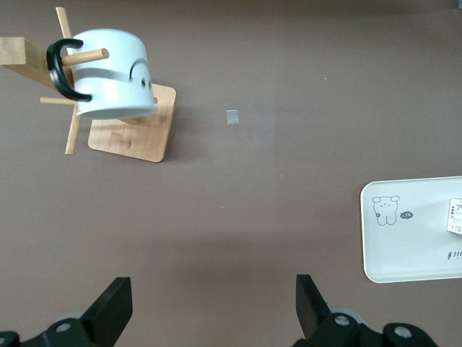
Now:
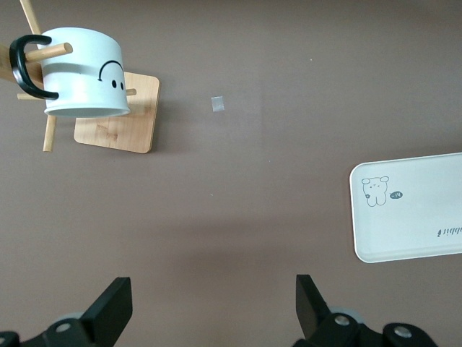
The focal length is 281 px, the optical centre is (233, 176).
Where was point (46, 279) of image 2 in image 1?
[48, 286]
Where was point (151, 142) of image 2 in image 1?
[164, 152]
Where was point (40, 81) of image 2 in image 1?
[72, 84]
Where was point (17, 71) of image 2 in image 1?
[55, 73]
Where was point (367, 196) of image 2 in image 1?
[378, 215]
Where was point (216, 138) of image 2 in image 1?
[229, 150]
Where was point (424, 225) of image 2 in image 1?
[434, 247]
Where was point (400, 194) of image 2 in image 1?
[410, 214]
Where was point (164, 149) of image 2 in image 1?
[176, 159]
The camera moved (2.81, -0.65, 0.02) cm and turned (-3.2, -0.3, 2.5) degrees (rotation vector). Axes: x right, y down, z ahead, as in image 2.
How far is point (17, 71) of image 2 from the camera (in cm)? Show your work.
Match in image 1: (55, 73)
Lens distortion: small
Corrected for the turn = (55, 73) rotated by (3.2, 0.3, -2.5) degrees = (48, 63)
Disparity in x = 48 − 17 = 31 px
Pixels from centre = 48 − 233 = -185 px
Depth = (focal length × move right − pixels from centre × move ahead) / disparity = (281 × 2.81 − (-185) × 0.02) / 31 = (789.61 − (-3.7)) / 31 = 793.31 / 31 = 25.6 cm
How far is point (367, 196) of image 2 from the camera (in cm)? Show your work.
Match in image 1: (378, 215)
Lens distortion: small
Corrected for the turn = (378, 215) rotated by (3.2, 0.3, -2.5) degrees = (380, 193)
Disparity in x = 380 − 367 = 13 px
Pixels from centre = 380 − 233 = 147 px
Depth = (focal length × move right − pixels from centre × move ahead) / disparity = (281 × 2.81 − 147 × 0.02) / 13 = (789.61 − 2.94) / 13 = 786.67 / 13 = 60.5 cm
